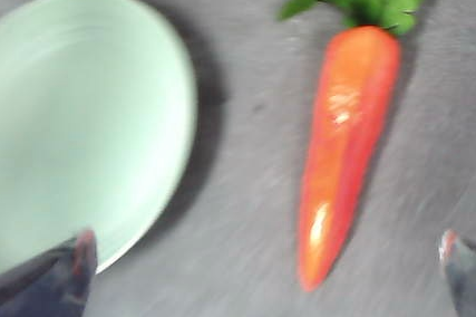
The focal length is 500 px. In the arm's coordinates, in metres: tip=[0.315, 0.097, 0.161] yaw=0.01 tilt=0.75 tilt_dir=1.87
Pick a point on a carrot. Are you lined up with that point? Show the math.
Carrot: at (346, 150)
Where the gripper would land, going straight down: (339, 288)
Offset right in the picture: about 0.010 m
Offset up in the picture: about 0.067 m
Picture right, in the arm's axes = (cos(yaw), sin(yaw)) = (cos(0.01), sin(0.01)) = (1.000, 0.010)
Picture up, in the arm's axes = (-sin(yaw), cos(yaw)) = (-0.010, 1.000)
Move = offset right * picture right + offset up * picture up = 0.010 * (1.000, 0.010) + 0.067 * (-0.010, 1.000) = (0.009, 0.067) m
New position = tip + move = (0.315, 0.097) + (0.009, 0.067) = (0.324, 0.164) m
Length of the move = sqrt(0.009^2 + 0.067^2) = 0.068 m
Lined up (within 0.02 m)? 0.068 >= 0.02, so no
